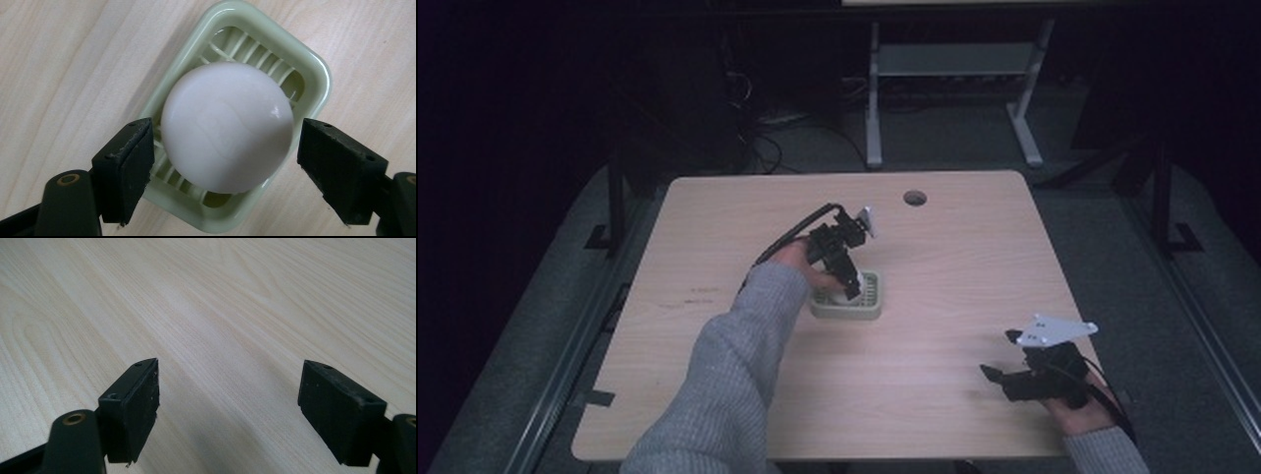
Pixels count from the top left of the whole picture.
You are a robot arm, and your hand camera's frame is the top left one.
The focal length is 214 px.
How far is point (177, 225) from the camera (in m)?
0.16
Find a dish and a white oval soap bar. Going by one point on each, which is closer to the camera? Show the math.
Dish: pixel (303, 69), depth ≈ 12.5 cm
White oval soap bar: pixel (226, 127), depth ≈ 9.8 cm
Comparison: 9.8 < 12.5
Closer: white oval soap bar
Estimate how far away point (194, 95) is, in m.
0.10
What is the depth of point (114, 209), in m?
0.07
